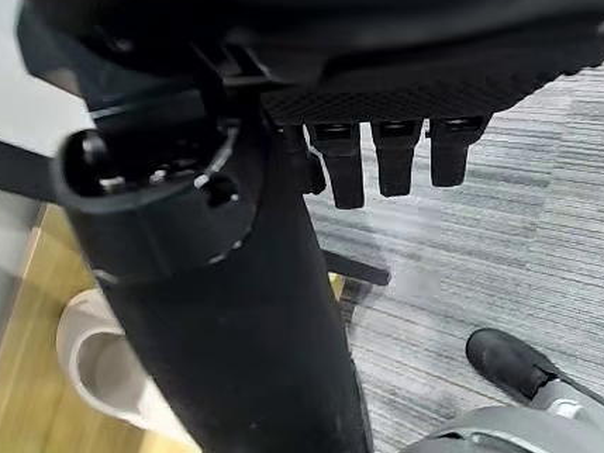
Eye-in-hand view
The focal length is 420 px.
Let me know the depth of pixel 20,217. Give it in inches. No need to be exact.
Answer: 19 inches
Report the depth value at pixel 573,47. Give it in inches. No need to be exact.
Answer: 2 inches
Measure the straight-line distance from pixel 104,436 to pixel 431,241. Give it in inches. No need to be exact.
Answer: 19 inches
